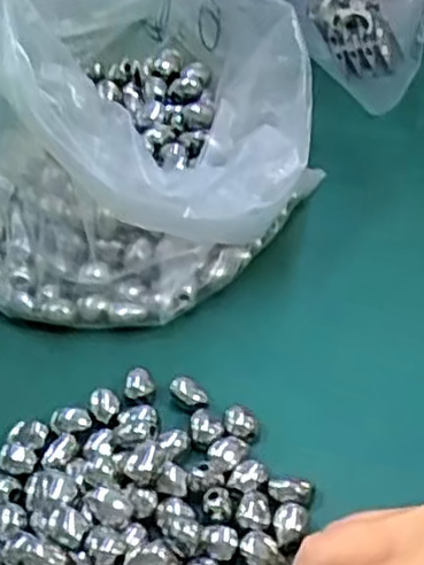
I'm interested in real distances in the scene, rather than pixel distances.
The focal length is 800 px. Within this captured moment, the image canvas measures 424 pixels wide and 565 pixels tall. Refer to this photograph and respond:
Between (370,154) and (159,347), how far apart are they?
202 mm

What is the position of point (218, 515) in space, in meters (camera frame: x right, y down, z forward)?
(0.003, 0.096, 0.324)

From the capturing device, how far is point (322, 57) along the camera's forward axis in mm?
577

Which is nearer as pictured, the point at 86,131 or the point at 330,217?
the point at 86,131

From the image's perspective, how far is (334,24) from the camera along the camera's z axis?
61.1 cm

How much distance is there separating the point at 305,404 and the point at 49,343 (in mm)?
135

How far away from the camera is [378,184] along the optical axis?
48.6 centimetres

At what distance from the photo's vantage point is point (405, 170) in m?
0.496

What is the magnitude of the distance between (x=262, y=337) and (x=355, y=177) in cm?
14.3

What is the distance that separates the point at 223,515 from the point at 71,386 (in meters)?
0.110

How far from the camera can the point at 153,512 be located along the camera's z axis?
1.096ft

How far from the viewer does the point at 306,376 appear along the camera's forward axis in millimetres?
393

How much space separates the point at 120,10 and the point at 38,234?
0.453 ft

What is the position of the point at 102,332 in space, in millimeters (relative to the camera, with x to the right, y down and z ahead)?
(-56, 26, 417)

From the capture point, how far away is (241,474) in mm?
347

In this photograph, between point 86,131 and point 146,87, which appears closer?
point 86,131

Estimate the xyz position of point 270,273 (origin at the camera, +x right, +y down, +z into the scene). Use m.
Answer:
(0.032, -0.004, 0.436)

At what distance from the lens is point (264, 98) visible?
0.438 meters

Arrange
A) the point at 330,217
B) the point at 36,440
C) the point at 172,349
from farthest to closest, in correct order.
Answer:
the point at 330,217 > the point at 172,349 > the point at 36,440

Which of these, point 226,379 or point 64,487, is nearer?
point 64,487

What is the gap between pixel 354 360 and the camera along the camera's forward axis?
0.399m

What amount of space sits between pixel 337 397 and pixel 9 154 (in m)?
0.212

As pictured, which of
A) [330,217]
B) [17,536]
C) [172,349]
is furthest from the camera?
[330,217]
